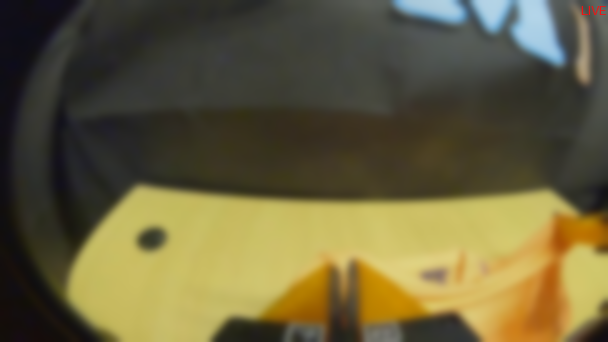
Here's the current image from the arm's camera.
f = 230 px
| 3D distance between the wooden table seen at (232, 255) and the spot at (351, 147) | 10.0 in |
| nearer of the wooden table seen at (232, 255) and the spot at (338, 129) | The wooden table seen at (232, 255) |
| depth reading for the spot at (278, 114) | 12.6 in |
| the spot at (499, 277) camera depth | 6.8 in |
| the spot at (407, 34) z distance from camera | 9.5 in |
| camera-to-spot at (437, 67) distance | 10.0 in |
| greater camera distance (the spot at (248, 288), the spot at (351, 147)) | The spot at (351, 147) |
